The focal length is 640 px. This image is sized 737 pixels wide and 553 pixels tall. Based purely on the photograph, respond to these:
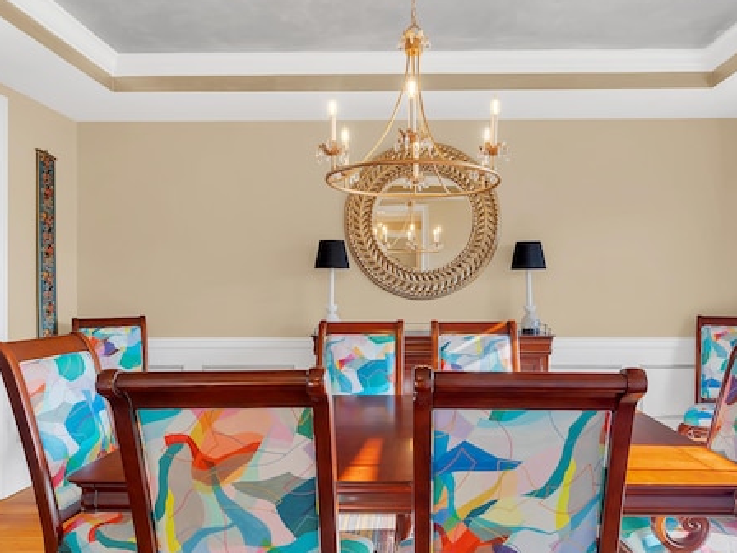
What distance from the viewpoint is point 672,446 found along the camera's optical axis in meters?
1.85

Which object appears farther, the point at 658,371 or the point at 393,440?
the point at 658,371

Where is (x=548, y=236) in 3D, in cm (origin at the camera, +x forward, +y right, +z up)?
(437, 125, 28)

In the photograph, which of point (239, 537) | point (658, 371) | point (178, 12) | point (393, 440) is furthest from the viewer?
point (658, 371)

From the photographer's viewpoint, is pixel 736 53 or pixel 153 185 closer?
pixel 736 53

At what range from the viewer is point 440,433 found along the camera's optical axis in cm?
124

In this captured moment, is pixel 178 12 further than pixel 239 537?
Yes

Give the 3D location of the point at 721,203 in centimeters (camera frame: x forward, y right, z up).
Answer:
(427, 244, 50)

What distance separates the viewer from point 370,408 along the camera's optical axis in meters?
2.33

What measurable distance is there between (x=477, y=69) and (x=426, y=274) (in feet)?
4.48

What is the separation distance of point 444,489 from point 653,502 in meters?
0.60

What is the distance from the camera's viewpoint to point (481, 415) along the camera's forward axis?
1220 mm

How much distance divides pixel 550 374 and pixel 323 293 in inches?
133

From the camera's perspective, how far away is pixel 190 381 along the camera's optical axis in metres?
1.23

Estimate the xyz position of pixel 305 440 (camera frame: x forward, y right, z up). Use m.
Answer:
(1.25, -0.12, -0.32)

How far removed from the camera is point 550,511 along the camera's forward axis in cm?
126

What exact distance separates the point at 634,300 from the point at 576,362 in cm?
59

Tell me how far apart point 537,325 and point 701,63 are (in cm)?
185

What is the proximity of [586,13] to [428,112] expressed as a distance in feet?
4.22

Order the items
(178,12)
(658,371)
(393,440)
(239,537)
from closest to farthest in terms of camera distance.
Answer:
(239,537) → (393,440) → (178,12) → (658,371)

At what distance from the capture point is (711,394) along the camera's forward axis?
3867mm

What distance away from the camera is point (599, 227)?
435 centimetres

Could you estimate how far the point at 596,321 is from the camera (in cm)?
433
